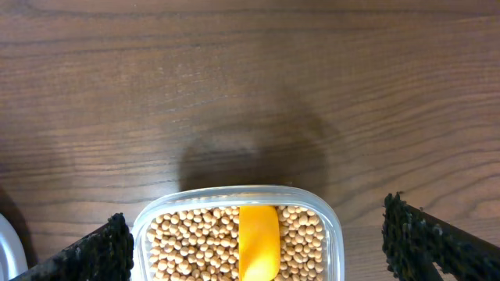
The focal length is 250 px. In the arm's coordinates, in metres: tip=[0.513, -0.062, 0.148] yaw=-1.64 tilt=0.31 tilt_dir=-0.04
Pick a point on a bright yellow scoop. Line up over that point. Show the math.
Bright yellow scoop: at (259, 226)
Going straight down, the gripper lands at: (250, 156)
Offset right in the picture ~ 0.008 m
Offset up in the picture ~ -0.041 m
Picture right, in the arm's axes = (cos(yaw), sin(yaw)) = (cos(-1.64), sin(-1.64)) = (-0.069, -0.998)
Picture up, in the arm's axes = (-sin(yaw), cos(yaw)) = (0.998, -0.069)
Move = offset right * picture right + offset up * picture up = 0.008 * (-0.069, -0.998) + (-0.041) * (0.998, -0.069) = (-0.041, -0.005) m
Goal = tip + move = (0.513, -0.062) + (-0.041, -0.005) = (0.472, -0.067) m
Length of the move = sqrt((-0.041)**2 + (-0.005)**2) = 0.041 m
Lined up before moving (within 0.02 m)? 0.041 >= 0.02, so no
